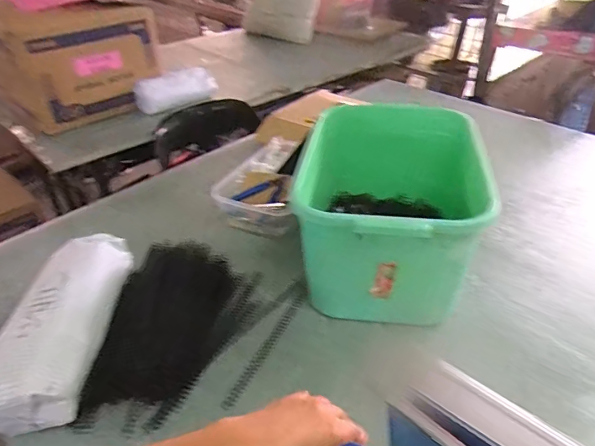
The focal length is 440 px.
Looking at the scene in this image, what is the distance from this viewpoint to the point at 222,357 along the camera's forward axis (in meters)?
0.56

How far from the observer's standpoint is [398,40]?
2.26 m

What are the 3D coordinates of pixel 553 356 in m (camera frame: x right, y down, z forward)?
(0.326, 0.169, 0.531)

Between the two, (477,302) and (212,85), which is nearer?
(477,302)

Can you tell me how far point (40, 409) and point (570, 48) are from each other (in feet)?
7.69

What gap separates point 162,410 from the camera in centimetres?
50.9

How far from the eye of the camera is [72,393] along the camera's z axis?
0.48 meters

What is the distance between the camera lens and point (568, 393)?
1.615ft

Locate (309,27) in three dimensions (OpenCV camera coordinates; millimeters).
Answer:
(76, -1162, 2681)

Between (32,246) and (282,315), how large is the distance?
0.55m

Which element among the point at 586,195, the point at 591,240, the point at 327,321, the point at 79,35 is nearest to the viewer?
the point at 327,321

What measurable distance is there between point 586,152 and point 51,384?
3.869 ft

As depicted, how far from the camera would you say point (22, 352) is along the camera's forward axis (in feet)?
1.63

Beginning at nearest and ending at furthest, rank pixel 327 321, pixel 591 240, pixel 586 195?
pixel 327 321 → pixel 591 240 → pixel 586 195

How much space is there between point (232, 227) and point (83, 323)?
0.32 meters

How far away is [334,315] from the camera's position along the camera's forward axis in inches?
23.48

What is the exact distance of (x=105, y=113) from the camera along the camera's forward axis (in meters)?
1.65

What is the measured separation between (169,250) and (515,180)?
662 millimetres

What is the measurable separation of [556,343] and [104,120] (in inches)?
64.69

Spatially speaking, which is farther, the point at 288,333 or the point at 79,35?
the point at 79,35

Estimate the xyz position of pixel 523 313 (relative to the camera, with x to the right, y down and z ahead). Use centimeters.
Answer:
(31.3, 12.6, 58.4)

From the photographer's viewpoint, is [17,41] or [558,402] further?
[17,41]

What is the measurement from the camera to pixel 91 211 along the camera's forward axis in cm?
92.4
